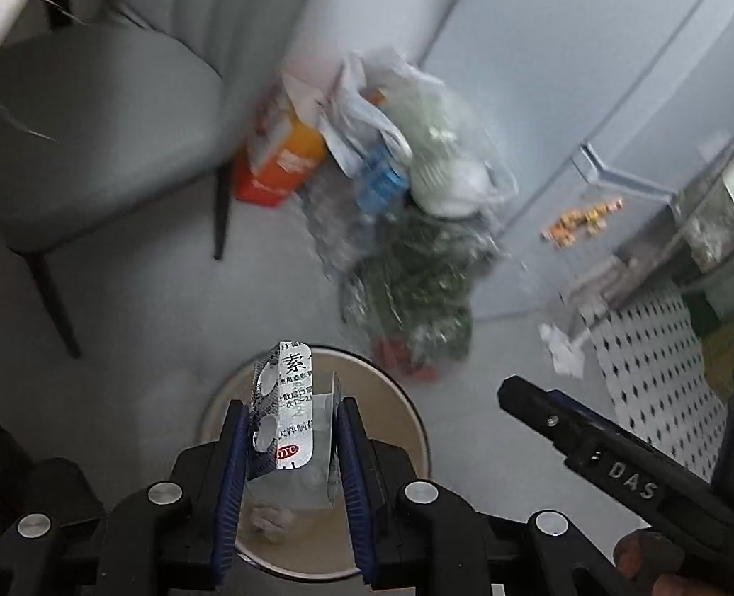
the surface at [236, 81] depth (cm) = 49.8
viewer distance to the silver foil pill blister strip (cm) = 11.3
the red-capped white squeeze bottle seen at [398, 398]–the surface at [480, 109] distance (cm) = No red-capped white squeeze bottle in this image
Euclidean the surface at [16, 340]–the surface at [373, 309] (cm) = 74.4
